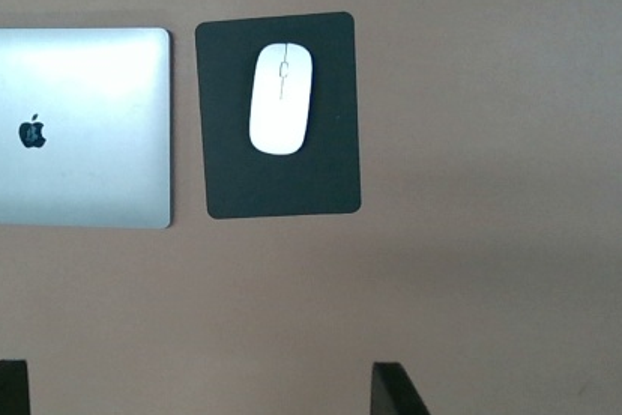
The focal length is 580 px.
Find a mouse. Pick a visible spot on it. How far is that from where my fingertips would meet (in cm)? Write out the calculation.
Where the fingertips would meet: pixel (199, 392), depth ≈ 16.4 cm
Mouse: pixel (277, 96), depth ≈ 59.0 cm
Forward = object depth - fingertip depth = 59.0 - 16.4 = 42.6 cm
Right of the fingertips ≈ 5.2 cm
Down from the fingertips ≈ -13.8 cm
Total distance = √(forward² + right² + down²) = √(42.6² + 5.2² + (-13.8)²) = 45.1 cm
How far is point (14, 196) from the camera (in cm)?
64.1
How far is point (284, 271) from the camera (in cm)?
63.3
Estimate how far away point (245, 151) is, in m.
0.618
